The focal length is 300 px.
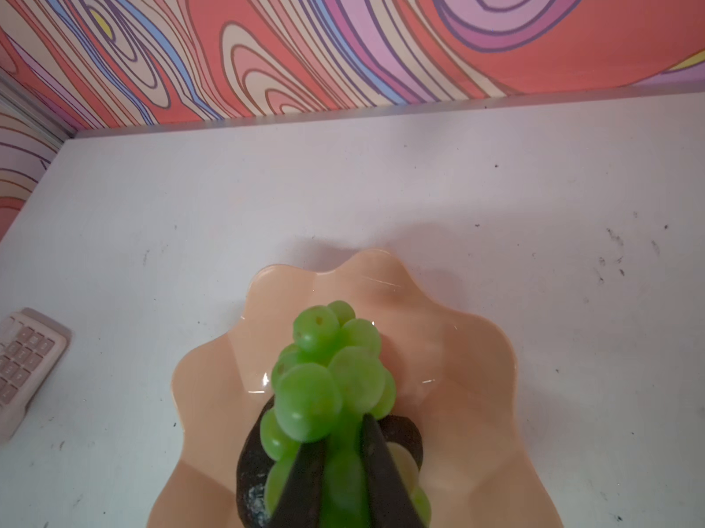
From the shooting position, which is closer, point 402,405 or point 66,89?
point 402,405

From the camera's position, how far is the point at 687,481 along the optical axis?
0.199 metres

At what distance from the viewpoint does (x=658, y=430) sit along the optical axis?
21.1cm

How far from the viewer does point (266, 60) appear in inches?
15.27

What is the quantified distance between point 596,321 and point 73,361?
20.88 inches

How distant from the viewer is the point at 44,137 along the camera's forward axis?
1.775ft

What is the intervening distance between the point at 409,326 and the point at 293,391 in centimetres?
17.5

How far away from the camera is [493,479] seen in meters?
0.184

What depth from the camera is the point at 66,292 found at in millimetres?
378

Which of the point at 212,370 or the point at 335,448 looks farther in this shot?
the point at 212,370

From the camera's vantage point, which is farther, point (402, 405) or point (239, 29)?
point (239, 29)

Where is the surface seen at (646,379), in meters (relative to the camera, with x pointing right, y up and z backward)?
(0.212, -0.078, -0.223)

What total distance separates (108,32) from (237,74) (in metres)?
0.177

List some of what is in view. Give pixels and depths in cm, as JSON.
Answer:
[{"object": "peach-pink fruit bowl", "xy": [458, 347], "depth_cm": 21.2}]

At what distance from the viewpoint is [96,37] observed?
39.6 cm

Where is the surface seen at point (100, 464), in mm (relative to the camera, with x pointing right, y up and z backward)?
(-247, -184, -280)

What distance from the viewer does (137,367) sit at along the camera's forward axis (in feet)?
1.026
